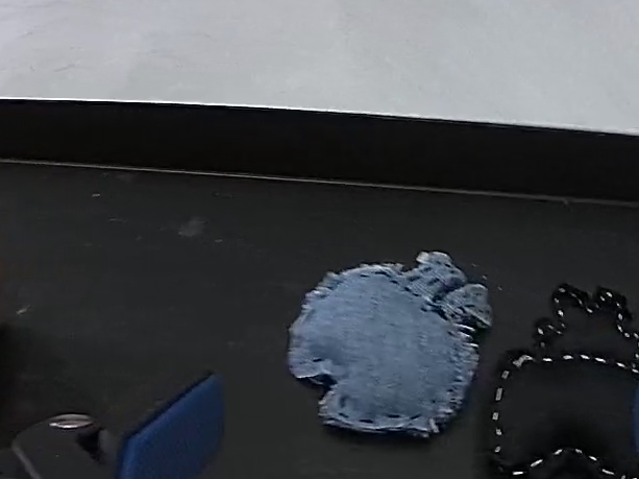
Input: In the wrist camera image, does the black tray at <162, 242> need to be moved right or left to be at the blue cloth at <388, 336>?
Output: right
Input: Quick check: is the blue cloth at <388, 336> narrow enough for fingers that open to 3.1 cm?
Output: no
Input: To be placed on the black tray at <162, 242>, does the blue cloth at <388, 336> have to go down or up in the frame?
Output: up
